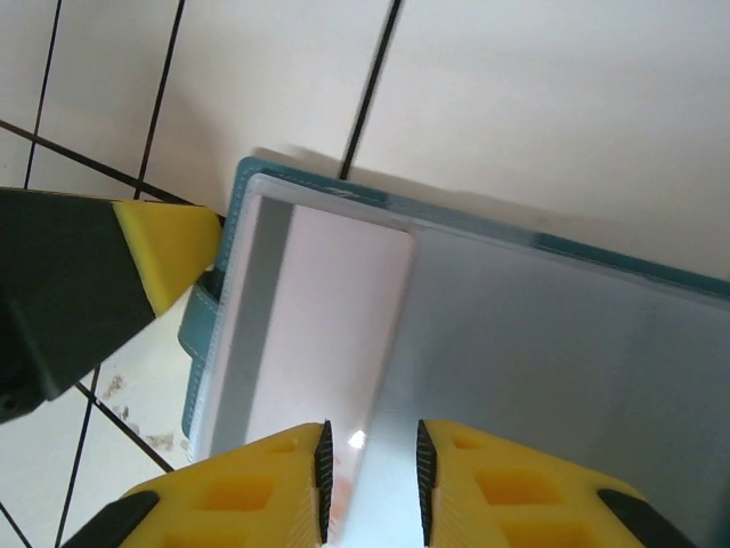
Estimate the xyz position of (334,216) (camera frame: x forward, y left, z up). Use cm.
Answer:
(12.2, 0.8, 1.7)

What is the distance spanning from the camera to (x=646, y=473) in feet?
0.29

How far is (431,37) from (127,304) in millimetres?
113

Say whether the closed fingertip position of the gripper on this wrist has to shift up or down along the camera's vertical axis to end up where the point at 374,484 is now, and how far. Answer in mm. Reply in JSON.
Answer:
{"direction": "down", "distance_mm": 19}

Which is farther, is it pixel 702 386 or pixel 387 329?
pixel 387 329

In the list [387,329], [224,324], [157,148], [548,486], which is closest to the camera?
[548,486]

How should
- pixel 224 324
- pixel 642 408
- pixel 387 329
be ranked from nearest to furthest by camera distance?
pixel 642 408 < pixel 387 329 < pixel 224 324

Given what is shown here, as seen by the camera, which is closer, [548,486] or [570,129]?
[548,486]

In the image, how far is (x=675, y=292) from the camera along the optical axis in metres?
0.09

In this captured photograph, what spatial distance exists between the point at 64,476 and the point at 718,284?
27.1 cm

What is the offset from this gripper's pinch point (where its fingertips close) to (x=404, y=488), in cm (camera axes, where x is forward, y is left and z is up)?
(1.9, -0.8, -1.8)

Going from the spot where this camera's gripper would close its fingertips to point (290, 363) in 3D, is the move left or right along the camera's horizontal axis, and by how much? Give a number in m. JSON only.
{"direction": "left", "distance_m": 0.023}

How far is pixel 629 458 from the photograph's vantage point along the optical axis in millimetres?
91

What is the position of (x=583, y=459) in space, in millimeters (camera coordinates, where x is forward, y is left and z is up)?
(94, -46, -38)

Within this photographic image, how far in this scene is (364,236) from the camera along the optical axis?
11.8cm

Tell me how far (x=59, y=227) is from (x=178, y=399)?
0.08 meters

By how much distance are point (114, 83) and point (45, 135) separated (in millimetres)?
65

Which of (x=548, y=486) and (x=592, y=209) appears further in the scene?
(x=592, y=209)

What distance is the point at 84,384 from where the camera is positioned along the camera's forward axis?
0.689ft

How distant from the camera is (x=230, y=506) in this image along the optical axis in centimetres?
7.1

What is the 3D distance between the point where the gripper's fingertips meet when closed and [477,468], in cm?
2.9

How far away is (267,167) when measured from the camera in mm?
145

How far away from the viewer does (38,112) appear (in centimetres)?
23.7

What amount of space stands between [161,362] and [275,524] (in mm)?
143

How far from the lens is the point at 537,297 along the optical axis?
0.10m

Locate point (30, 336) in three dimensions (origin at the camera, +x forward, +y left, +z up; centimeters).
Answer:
(11.7, 8.7, -1.5)

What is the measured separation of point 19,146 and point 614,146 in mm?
290
